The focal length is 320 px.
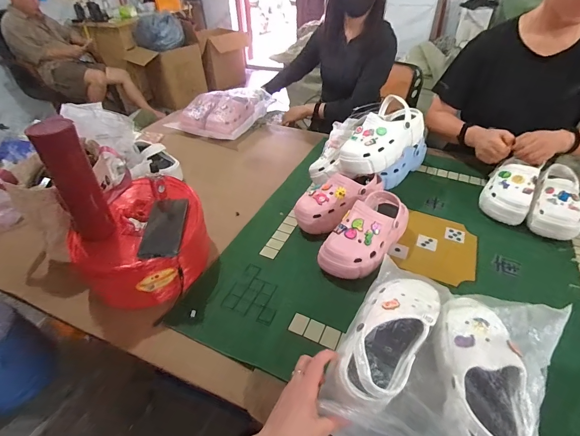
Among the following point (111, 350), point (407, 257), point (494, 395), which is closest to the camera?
point (494, 395)

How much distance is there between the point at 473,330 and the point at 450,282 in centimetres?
20.4

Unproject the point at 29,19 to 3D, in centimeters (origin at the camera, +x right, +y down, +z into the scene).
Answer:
(-160.0, -122.0, 197.8)

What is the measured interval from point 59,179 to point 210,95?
78.8cm

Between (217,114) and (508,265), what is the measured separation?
1.02m

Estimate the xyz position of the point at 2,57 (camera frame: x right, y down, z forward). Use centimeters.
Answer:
(-176.5, -98.2, 197.2)

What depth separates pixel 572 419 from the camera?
1.598 ft

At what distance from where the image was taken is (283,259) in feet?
2.46

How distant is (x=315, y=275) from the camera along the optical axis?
703 millimetres

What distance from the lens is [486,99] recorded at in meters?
1.04

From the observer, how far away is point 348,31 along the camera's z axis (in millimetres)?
1306

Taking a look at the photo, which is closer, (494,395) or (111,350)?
(494,395)

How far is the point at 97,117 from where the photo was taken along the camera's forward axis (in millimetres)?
818

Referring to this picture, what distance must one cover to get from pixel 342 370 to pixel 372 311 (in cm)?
11.0

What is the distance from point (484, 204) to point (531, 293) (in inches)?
10.65

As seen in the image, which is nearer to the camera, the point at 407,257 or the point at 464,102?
the point at 407,257

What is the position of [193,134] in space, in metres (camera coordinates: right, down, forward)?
(-0.367, -0.317, 1.226)

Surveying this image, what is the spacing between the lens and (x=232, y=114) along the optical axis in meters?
1.22

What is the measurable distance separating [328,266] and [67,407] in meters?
1.21

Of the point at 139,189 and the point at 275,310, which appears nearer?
the point at 275,310

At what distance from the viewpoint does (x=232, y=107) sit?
1.24m

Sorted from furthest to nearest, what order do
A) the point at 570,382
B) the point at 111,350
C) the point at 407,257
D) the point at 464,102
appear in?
the point at 111,350 → the point at 464,102 → the point at 407,257 → the point at 570,382

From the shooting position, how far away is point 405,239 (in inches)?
31.19
